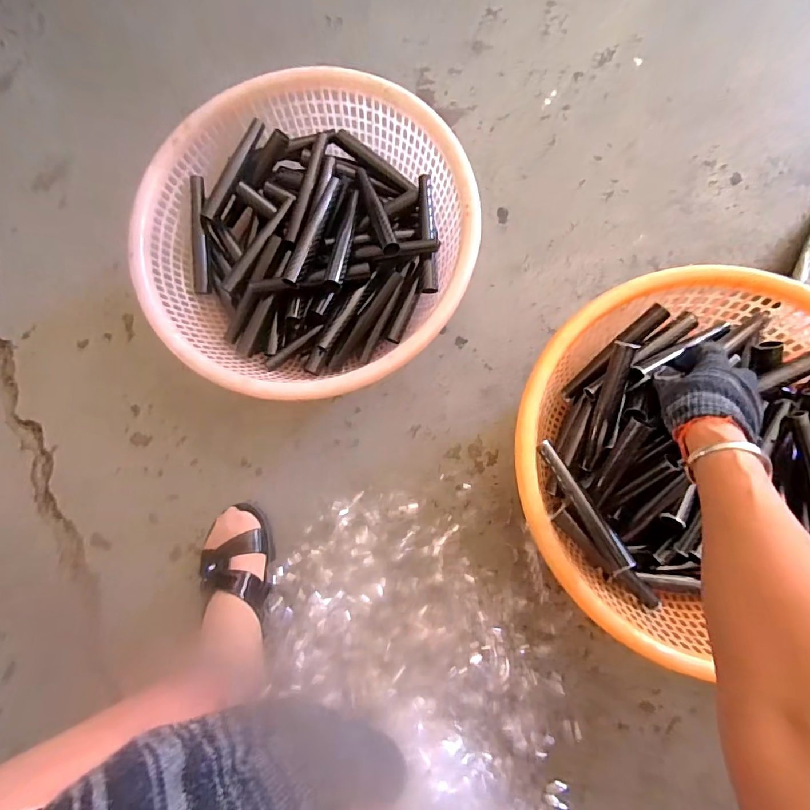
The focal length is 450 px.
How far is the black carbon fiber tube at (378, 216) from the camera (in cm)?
56.4
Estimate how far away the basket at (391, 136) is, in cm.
58.4
